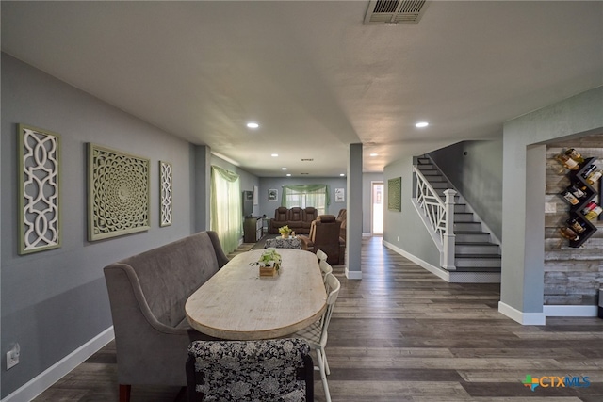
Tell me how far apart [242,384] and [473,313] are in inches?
127

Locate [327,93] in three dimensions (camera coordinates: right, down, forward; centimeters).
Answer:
(22, -92, 236)

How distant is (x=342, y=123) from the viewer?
10.8 ft

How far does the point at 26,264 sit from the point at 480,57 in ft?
10.8

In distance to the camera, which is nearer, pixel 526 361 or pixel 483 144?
pixel 526 361

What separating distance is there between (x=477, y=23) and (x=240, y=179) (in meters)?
7.33

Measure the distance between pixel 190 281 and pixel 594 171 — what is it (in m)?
4.40

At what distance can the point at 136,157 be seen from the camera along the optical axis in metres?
3.01

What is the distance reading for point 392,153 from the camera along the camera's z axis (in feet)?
18.6

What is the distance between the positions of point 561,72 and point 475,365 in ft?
7.67

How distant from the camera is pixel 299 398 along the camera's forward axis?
3.70 ft

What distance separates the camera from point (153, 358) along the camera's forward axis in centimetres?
167

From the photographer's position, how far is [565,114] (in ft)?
8.23

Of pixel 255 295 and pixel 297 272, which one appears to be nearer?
pixel 255 295

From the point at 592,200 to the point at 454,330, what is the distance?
216 cm

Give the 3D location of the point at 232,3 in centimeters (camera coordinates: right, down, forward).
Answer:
(-33, -93, 129)

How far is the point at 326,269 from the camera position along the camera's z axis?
2.27m

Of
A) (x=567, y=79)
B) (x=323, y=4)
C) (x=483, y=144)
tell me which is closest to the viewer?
(x=323, y=4)

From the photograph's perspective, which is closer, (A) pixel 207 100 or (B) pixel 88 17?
(B) pixel 88 17

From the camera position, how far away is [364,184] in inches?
393

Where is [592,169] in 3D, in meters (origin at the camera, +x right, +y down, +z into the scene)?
(3.20, -0.34, 3.02)

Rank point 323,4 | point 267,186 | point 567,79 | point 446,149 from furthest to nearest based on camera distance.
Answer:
point 267,186, point 446,149, point 567,79, point 323,4

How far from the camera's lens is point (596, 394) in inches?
76.3
